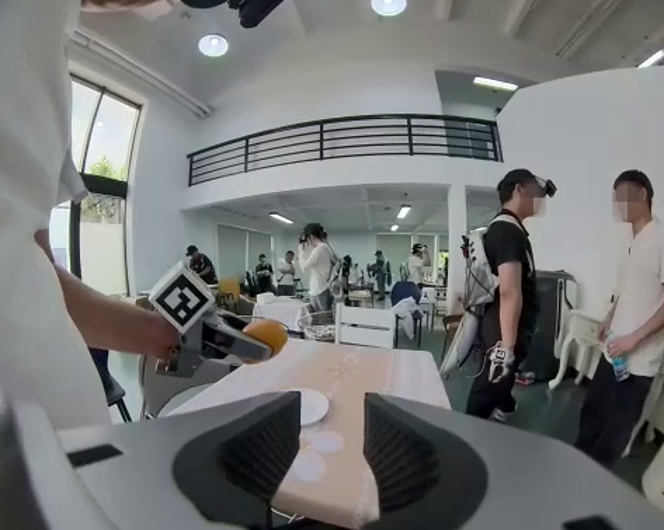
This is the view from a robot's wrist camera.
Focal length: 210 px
What distance separates point (463, 211) from the camera? A rough figure will do. 3.0 metres
Roughly how far is the white plate at (306, 405) from point (372, 111) in the actual scene? A rough figure will do. 4.3 metres
Estimate the distance that separates point (407, 323) and the food at (264, 340). A rough figure will do. 2.5 metres
